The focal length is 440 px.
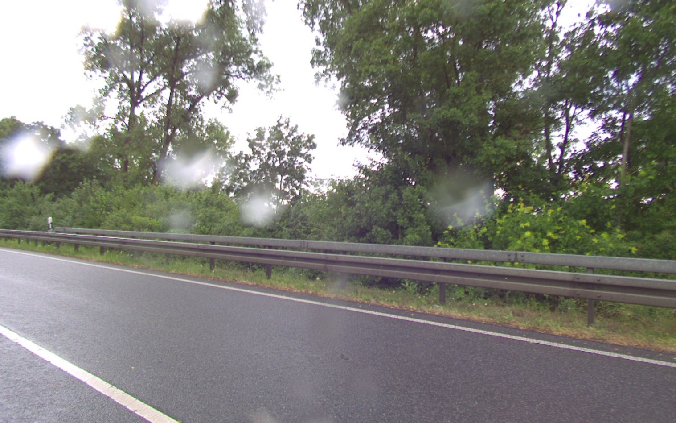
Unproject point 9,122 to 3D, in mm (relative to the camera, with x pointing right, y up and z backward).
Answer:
(-28195, 7377, -35635)

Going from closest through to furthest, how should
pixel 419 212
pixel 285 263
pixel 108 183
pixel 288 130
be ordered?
1. pixel 285 263
2. pixel 419 212
3. pixel 108 183
4. pixel 288 130

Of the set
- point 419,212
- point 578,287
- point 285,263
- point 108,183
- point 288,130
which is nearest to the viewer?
point 578,287

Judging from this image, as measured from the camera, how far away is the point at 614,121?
406 inches

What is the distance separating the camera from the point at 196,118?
35.4 meters

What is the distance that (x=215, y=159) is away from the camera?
1357 inches

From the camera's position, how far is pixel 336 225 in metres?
11.1

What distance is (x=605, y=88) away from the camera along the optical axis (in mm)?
10223

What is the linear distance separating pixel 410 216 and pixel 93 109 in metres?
30.2

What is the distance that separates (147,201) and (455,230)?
13.3m

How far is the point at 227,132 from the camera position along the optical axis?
4828 centimetres

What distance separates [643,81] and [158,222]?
13.6 m

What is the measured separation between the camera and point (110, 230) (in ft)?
51.3

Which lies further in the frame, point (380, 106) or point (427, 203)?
point (380, 106)

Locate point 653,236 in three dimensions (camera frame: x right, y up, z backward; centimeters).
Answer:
(551, -43, -839)

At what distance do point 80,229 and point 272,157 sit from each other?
29.0 meters

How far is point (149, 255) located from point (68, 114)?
77.5ft

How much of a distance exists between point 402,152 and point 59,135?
31637mm

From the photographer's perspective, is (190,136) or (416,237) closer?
(416,237)

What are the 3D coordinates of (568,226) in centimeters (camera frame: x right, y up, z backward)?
(431, -28, -884)

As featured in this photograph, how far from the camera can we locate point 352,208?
39.1 ft

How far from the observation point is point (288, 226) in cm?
1286
